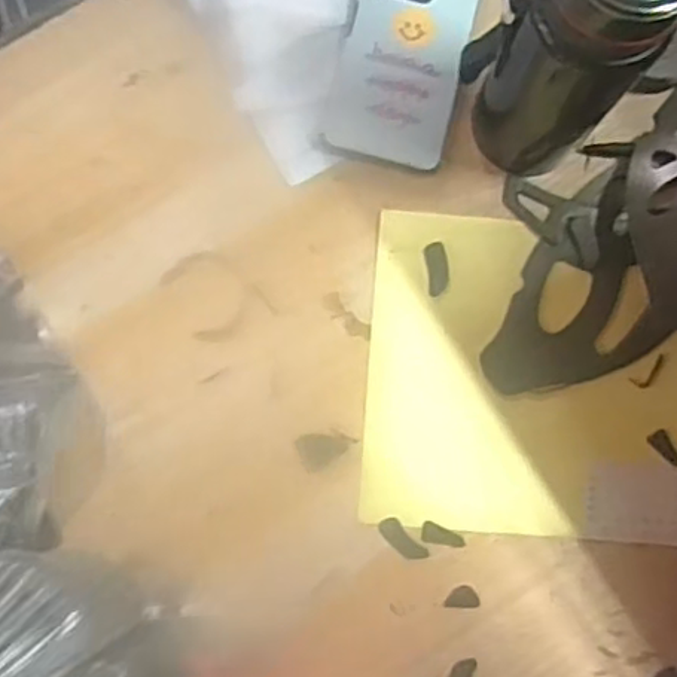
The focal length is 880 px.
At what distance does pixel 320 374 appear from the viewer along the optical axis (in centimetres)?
56.5

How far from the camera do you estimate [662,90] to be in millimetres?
586

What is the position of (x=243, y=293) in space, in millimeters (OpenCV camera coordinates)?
(-61, -29, 564)

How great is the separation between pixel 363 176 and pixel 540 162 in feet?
0.381

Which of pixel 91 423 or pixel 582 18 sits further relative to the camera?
pixel 91 423

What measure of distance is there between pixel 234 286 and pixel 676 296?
277 mm

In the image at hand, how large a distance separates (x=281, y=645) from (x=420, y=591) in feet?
0.299

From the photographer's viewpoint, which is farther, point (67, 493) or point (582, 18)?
point (67, 493)

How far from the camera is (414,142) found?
1.887ft

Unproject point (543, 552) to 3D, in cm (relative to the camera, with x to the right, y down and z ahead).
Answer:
(13.0, 13.5, 55.6)

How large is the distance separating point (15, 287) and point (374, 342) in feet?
0.739

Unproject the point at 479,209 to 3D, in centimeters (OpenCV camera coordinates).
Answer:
(9.4, -8.6, 58.0)

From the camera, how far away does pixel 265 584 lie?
0.549m

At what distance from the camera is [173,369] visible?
1.848 ft

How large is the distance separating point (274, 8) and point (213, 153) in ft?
0.328

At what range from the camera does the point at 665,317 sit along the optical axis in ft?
1.784

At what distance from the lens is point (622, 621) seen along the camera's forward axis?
1.814 ft

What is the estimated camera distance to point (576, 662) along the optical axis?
55.0 centimetres

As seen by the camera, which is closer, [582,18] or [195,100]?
[582,18]

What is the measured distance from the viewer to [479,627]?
552 millimetres

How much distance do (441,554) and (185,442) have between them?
177mm
